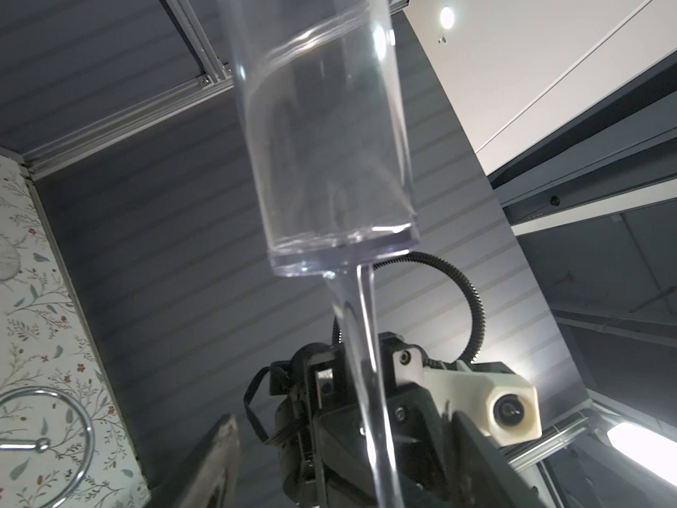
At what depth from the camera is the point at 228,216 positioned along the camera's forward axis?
2.400ft

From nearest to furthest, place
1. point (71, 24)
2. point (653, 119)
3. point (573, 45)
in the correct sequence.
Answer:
point (71, 24)
point (573, 45)
point (653, 119)

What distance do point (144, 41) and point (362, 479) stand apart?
0.745m

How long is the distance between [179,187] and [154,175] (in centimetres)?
6.5

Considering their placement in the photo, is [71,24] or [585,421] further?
[585,421]

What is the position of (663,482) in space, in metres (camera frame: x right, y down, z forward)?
(0.524, 0.343, 0.503)

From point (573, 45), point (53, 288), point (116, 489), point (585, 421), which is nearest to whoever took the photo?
point (116, 489)

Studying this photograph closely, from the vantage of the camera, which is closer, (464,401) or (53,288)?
(464,401)

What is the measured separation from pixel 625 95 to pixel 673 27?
1.415 feet

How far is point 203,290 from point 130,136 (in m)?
0.384

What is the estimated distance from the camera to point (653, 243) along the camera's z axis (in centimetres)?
232.4

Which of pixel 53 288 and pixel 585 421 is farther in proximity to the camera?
pixel 585 421

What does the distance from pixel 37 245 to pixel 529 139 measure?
2501 millimetres

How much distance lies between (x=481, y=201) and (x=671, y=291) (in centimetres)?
272.6

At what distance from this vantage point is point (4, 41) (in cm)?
48.6

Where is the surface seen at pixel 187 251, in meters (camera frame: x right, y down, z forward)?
(-0.346, -0.005, 0.724)

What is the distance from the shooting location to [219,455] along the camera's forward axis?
0.270ft

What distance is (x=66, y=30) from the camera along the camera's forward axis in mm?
510

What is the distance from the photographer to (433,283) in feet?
2.400

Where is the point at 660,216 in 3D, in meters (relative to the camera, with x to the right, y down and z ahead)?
(2.290, -0.252, 2.202)

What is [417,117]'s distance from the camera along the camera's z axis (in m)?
0.755

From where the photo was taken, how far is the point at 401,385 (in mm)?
183

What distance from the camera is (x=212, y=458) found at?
0.258ft
